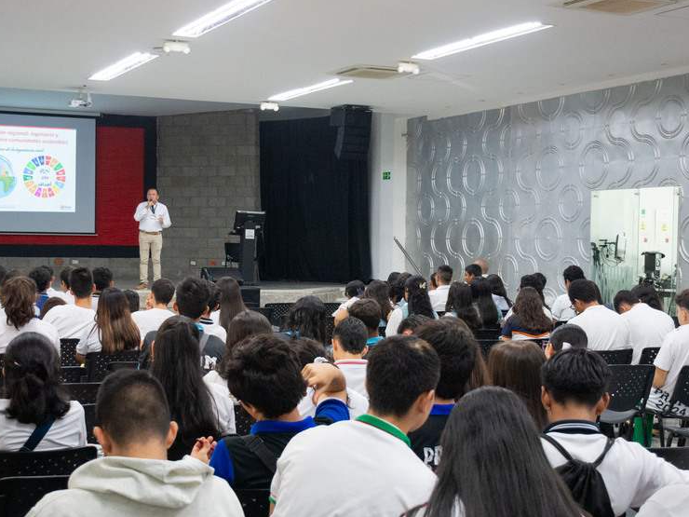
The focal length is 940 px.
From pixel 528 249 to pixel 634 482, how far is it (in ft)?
35.1

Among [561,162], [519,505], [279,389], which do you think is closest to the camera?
[519,505]

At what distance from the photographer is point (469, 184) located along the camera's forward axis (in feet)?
46.7

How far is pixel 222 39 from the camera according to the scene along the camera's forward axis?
921 centimetres

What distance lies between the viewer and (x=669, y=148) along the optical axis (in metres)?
10.9

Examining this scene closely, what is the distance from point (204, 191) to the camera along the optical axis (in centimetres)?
1706

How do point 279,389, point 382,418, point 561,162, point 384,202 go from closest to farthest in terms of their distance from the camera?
point 382,418
point 279,389
point 561,162
point 384,202

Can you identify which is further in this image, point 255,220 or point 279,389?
point 255,220

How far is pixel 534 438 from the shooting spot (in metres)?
1.79

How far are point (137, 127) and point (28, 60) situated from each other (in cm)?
637

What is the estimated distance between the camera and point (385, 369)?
237 centimetres

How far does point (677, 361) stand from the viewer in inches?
229

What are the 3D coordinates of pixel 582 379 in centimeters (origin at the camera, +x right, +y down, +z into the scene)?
(68, 35, 269)

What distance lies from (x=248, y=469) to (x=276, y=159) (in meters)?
14.8

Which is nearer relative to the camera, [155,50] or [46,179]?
[155,50]

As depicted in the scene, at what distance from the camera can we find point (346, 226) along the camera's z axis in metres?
16.4

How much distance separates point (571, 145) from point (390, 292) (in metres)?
5.19

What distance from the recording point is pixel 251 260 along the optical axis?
46.9 ft

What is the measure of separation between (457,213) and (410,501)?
12456mm

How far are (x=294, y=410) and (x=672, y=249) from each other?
8895 mm

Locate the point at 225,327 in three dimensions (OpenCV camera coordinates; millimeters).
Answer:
(-804, 467, 6343)

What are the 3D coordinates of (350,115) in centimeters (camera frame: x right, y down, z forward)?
(9, -212, 1394)

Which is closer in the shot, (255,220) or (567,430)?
(567,430)
